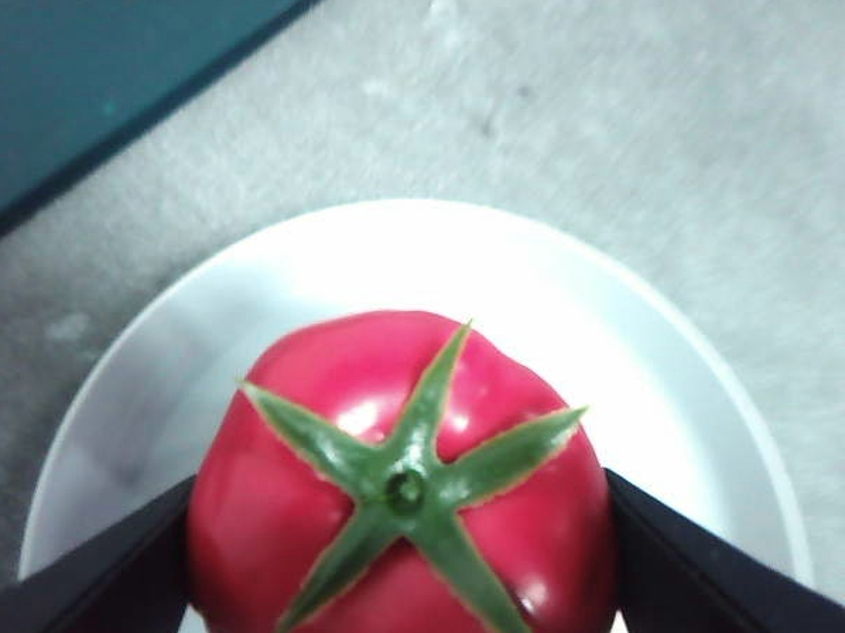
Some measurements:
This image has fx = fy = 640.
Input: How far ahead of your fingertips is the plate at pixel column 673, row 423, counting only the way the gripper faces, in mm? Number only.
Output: 62
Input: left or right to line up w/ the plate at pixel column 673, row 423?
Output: right
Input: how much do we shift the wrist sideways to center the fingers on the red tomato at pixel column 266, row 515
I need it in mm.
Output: 20 left
